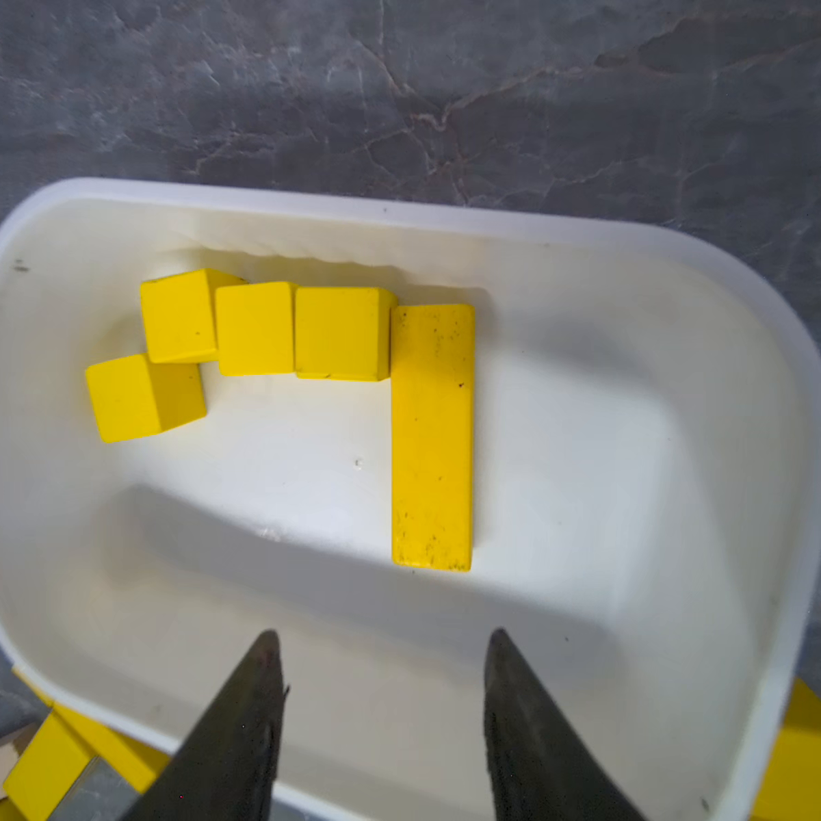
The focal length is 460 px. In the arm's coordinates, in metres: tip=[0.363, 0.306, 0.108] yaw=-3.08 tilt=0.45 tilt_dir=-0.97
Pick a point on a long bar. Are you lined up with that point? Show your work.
Long bar: pixel (431, 432)
Where the gripper would land: (431, 530)
Error right in the picture ≈ 0.000 m
Error up in the picture ≈ 0.034 m
Picture right, in the arm's axes = (cos(yaw), sin(yaw)) = (cos(-3.08), sin(-3.08)) = (-0.998, -0.062)
Picture up, in the arm's axes = (-sin(yaw), cos(yaw)) = (0.062, -0.998)
Move = error right × picture right + error up × picture up = 0.000 × (-0.998, -0.062) + 0.034 × (0.062, -0.998) = (0.002, -0.034) m
Goal = tip + move = (0.363, 0.306) + (0.002, -0.034) = (0.365, 0.272) m
Distance to move = √(0.002² + (-0.034)²) = 0.034 m
Lined up (within 0.02 m)? 0.034 ≥ 0.02, so no
